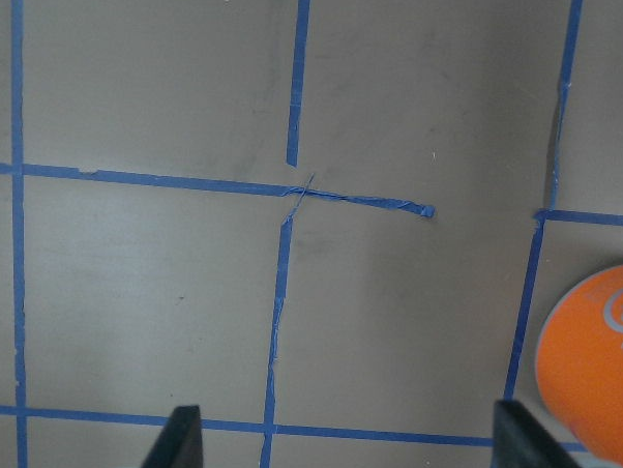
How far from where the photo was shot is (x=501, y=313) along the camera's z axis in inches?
18.29

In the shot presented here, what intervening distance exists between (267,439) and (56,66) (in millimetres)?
397

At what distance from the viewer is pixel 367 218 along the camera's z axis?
445 millimetres

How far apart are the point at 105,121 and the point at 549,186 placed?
0.41 meters

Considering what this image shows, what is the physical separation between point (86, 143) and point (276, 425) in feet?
1.05

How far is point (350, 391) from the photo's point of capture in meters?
0.47

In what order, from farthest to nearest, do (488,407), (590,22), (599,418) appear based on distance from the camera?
(488,407) > (590,22) > (599,418)

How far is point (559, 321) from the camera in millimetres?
438

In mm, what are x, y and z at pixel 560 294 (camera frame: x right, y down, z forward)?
(240, 59, 464)

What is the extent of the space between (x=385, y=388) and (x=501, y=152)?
9.84 inches

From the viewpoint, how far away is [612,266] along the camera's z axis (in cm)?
46.1

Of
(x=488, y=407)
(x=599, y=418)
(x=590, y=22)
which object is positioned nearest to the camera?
(x=599, y=418)

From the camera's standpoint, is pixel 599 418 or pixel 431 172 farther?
pixel 431 172

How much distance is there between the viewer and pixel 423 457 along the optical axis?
48.6cm

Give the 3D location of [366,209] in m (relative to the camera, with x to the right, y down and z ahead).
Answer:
(0.051, -0.022, 0.444)

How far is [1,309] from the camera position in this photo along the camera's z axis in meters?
0.45

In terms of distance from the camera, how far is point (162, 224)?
43.9cm

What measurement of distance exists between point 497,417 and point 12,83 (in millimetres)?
456

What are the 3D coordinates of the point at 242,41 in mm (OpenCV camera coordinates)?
(-59, -166, 417)

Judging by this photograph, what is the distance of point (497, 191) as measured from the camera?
1.462 ft

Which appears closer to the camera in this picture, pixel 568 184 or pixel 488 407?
pixel 568 184

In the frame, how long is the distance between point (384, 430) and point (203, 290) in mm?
228

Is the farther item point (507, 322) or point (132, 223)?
point (507, 322)
